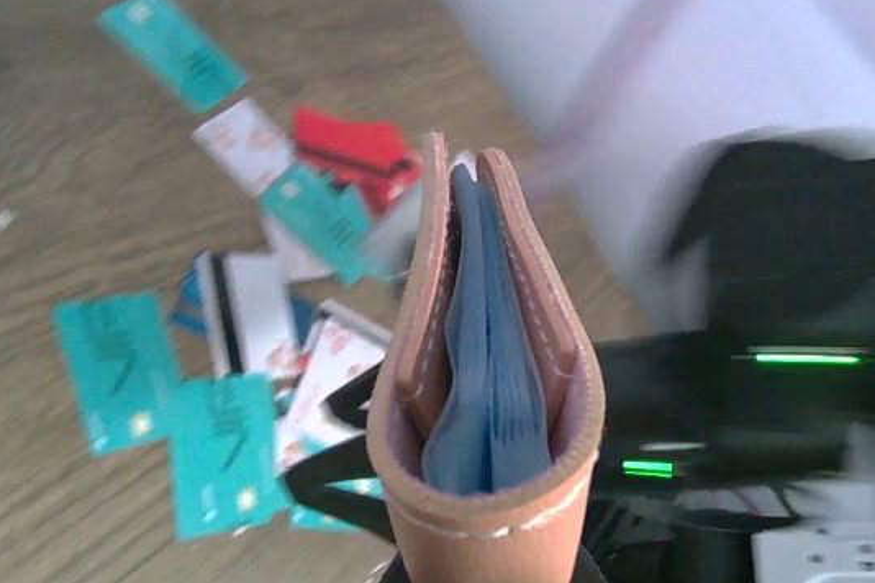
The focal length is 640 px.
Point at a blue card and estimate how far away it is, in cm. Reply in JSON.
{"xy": [228, 490], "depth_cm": 37.2}
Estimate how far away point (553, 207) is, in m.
0.678
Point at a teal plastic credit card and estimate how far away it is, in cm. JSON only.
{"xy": [326, 218], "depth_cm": 48.0}
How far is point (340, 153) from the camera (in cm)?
51.0
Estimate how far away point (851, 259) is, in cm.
14.1
